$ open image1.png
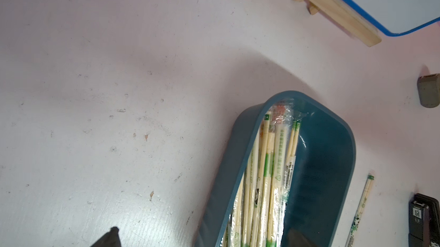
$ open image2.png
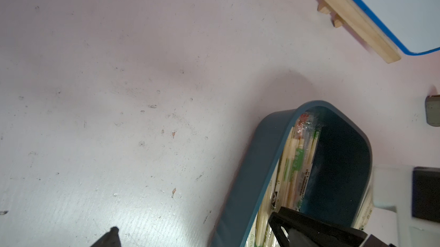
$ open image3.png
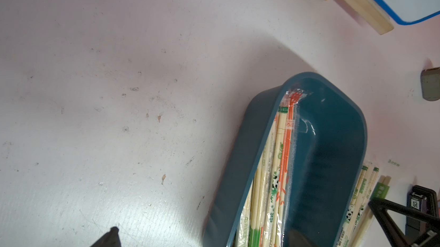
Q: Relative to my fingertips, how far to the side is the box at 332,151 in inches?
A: Right by 7 in
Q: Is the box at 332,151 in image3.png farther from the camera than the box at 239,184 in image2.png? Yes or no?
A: Yes
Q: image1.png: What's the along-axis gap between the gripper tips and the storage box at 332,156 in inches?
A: Roughly 6 in
